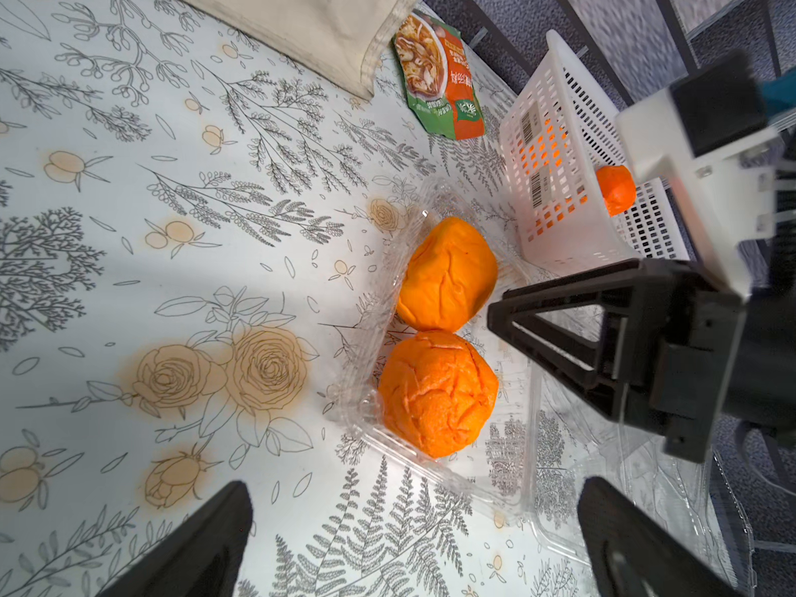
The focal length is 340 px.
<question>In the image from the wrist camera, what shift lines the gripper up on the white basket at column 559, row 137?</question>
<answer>Right: 14.4 centimetres and up: 7.1 centimetres</answer>
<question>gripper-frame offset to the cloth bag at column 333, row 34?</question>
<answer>Left: 6.0 centimetres, up: 14.1 centimetres and forward: 26.0 centimetres</answer>
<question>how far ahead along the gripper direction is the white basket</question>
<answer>29.9 centimetres</answer>
